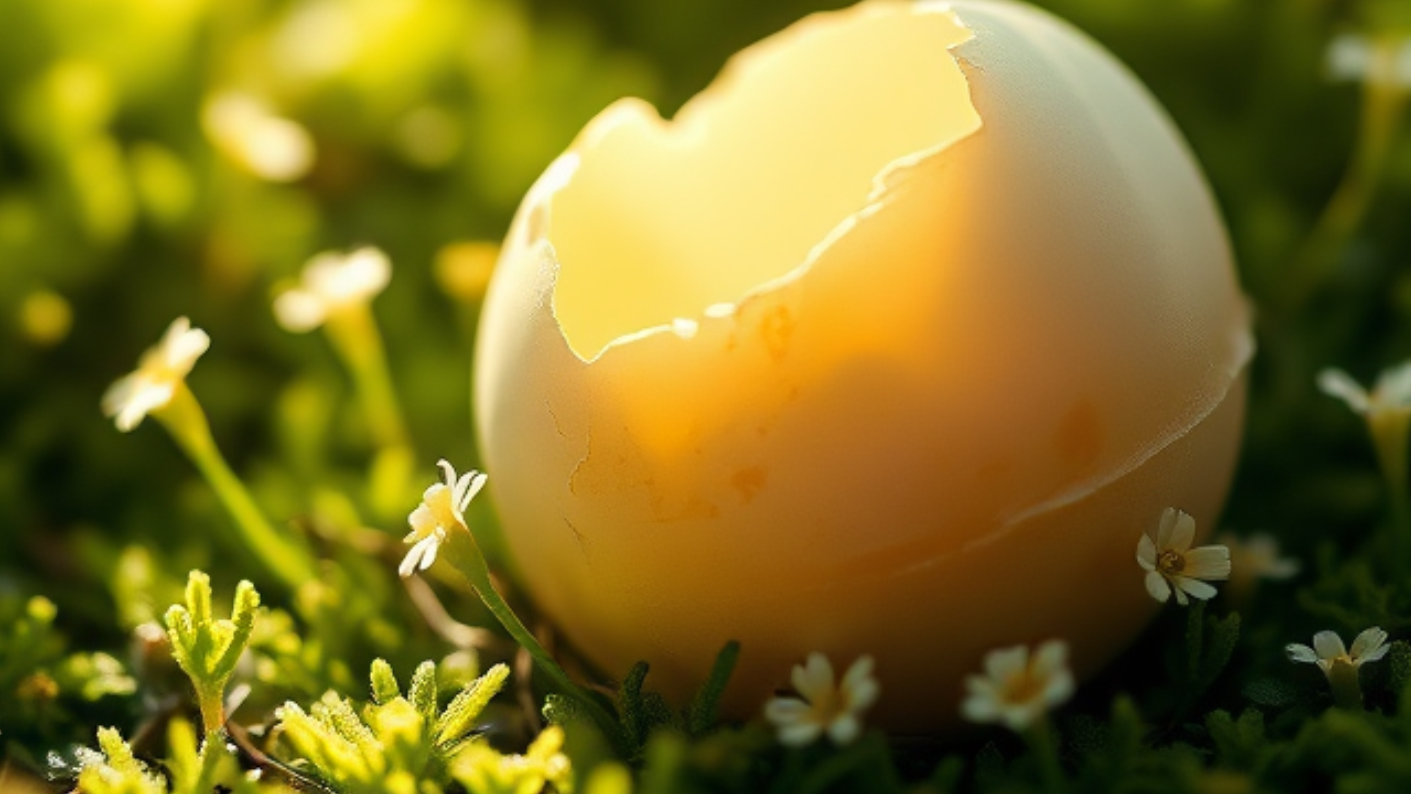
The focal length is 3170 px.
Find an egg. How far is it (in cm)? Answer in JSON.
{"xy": [860, 360], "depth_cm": 19.3}
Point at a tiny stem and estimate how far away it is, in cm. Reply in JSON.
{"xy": [1348, 192], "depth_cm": 26.1}
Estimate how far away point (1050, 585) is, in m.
0.20
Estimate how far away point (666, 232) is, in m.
0.22
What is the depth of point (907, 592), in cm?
19.4
